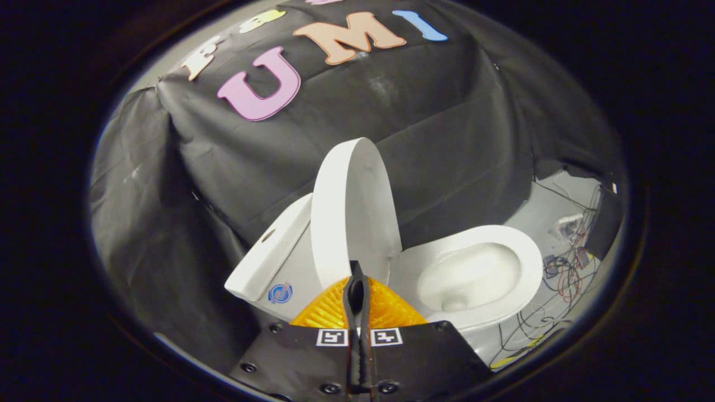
estimated depth of the spot at pixel (x=382, y=99) ... 51.5cm
the spot at pixel (x=283, y=288) → the spot at pixel (x=246, y=193) length ... 48.3cm
measured depth of the spot at pixel (x=247, y=162) ... 54.3cm
more remote of the spot at pixel (x=251, y=218) and the spot at pixel (x=244, y=316) ... The spot at pixel (x=251, y=218)
camera-to-spot at pixel (x=517, y=230) distance ... 31.4cm
